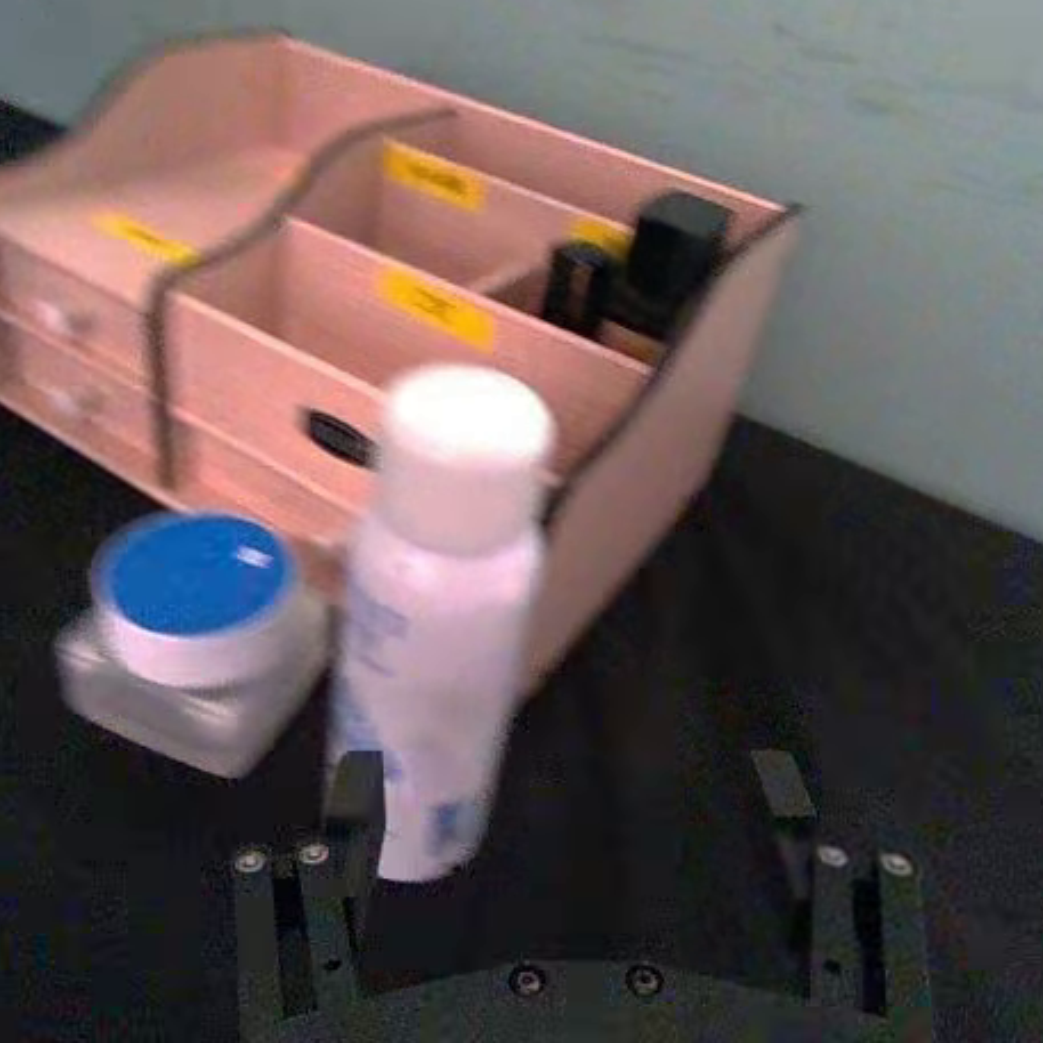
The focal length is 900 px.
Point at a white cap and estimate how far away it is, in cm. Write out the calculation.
Position in the image: (466, 427)
Edges: (449, 553), (478, 368)
Size in pixels = sqrt((478 - 449)^2 + (553 - 368)^2) = 187 px
Physical size: about 3.9 cm
Distance from the camera = focal length * physical size / size in pixels = 900 * 3.9 / 187 = 18.8 cm
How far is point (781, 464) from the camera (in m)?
0.461
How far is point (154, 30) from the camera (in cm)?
60.2
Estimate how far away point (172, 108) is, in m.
0.408
